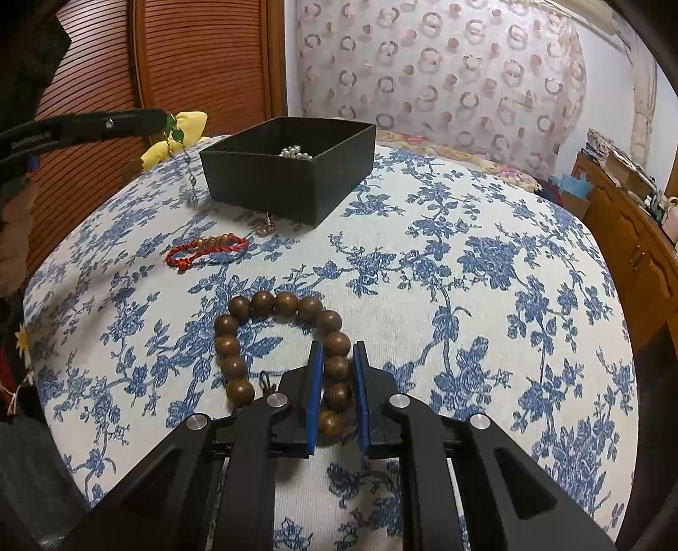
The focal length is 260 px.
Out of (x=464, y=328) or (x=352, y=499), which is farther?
(x=464, y=328)

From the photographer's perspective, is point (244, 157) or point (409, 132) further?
point (409, 132)

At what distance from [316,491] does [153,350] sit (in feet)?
0.404

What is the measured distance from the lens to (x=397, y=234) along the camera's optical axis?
0.196 m

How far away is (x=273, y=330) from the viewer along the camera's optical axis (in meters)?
0.142

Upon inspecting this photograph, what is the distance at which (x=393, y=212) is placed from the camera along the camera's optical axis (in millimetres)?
218

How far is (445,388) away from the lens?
11.7cm

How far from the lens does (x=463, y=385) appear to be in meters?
0.117

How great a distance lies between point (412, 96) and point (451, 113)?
330 millimetres

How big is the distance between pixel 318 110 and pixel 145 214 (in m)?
2.232

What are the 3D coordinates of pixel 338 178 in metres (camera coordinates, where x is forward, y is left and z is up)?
(0.205, -0.001, 0.090)

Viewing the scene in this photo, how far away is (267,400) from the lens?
7.7 cm

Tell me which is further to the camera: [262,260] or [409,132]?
[409,132]

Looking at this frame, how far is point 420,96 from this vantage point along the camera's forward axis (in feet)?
4.996

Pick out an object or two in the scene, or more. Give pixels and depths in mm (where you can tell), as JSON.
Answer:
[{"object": "red cord bracelet", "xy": [203, 250]}, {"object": "blue-flowered tablecloth", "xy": [466, 275], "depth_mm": 168}, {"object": "necklace", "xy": [177, 135]}, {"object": "brown wooden bead bracelet", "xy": [262, 303]}, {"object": "small earring", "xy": [267, 226], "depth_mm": 205}, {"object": "box", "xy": [288, 178], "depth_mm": 177}]

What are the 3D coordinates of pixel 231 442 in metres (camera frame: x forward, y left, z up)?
(0.063, 0.032, -0.046)

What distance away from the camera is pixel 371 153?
0.251m

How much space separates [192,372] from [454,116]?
216.2 cm
